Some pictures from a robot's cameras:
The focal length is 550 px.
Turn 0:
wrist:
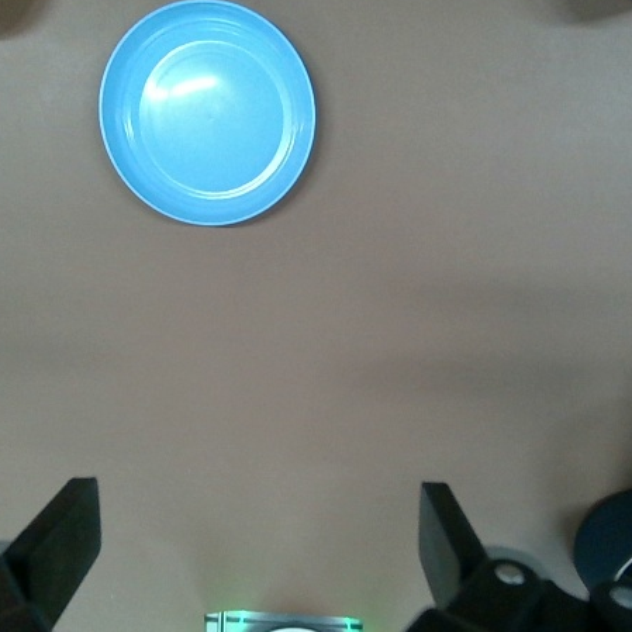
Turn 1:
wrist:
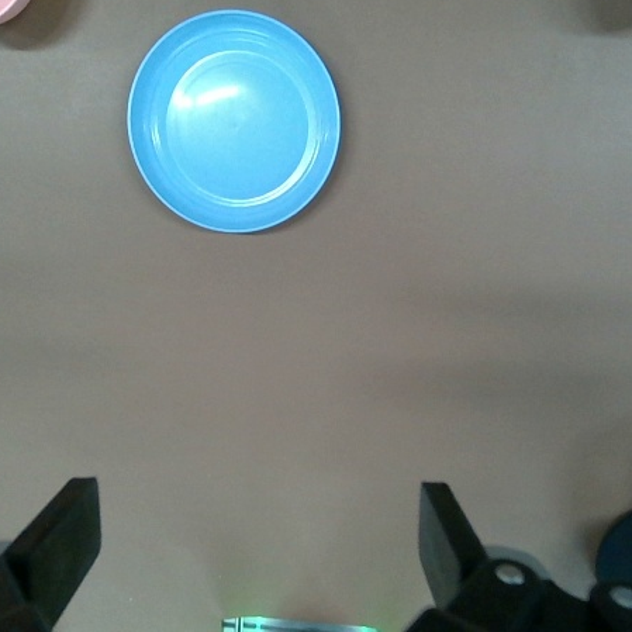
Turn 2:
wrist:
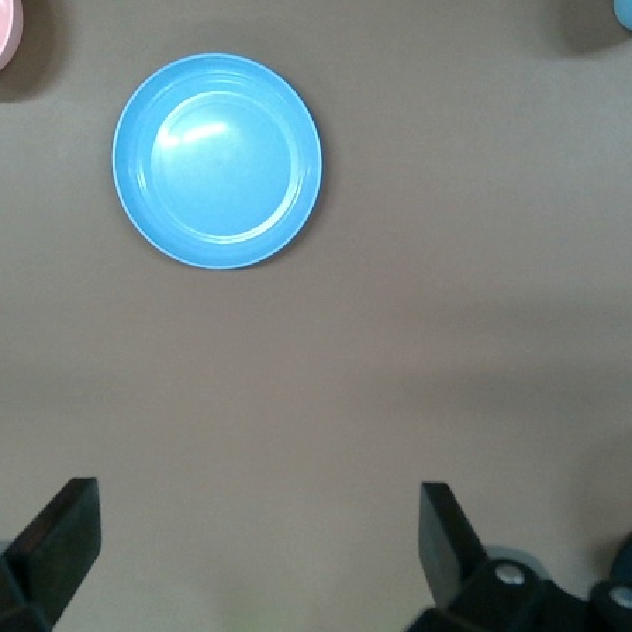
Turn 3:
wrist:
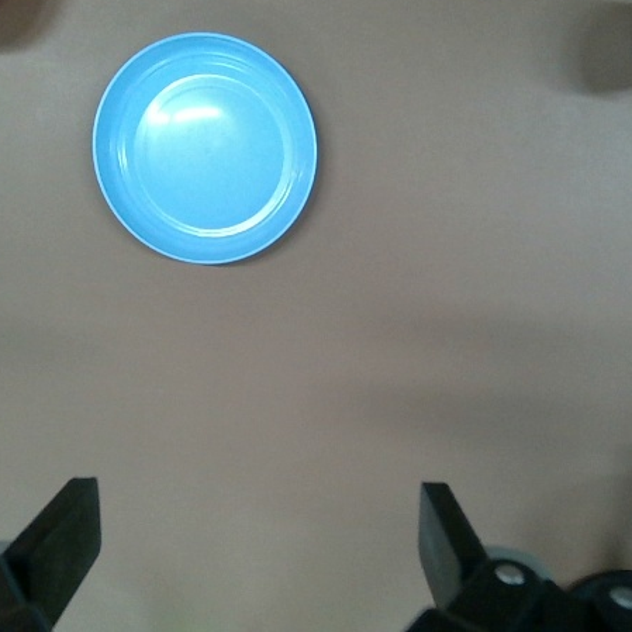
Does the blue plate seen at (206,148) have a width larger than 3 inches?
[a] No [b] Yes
b
